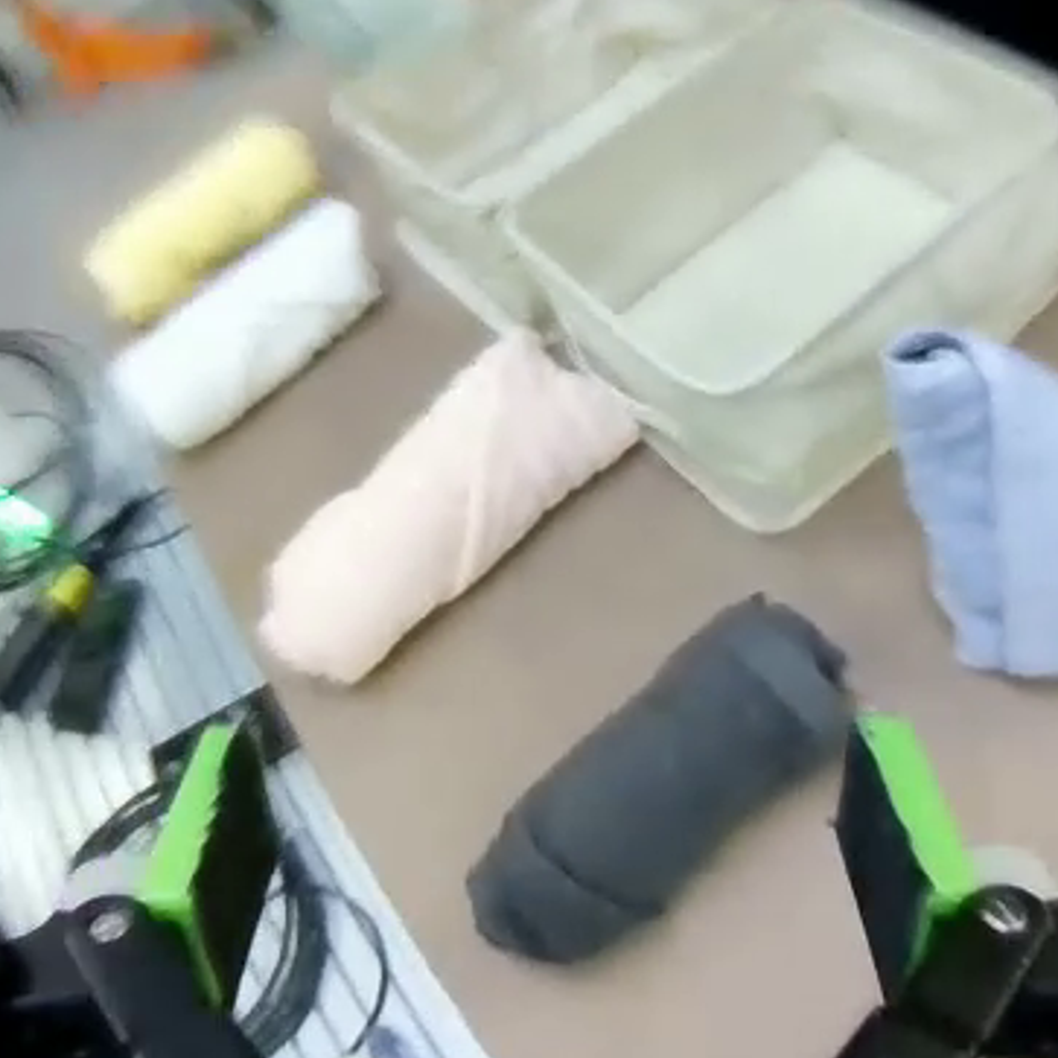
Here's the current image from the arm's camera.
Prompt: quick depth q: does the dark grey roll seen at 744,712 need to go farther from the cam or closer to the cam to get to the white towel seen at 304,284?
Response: farther

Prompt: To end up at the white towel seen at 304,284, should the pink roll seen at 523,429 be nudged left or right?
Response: left

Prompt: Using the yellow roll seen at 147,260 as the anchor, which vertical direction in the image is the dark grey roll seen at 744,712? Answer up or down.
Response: down

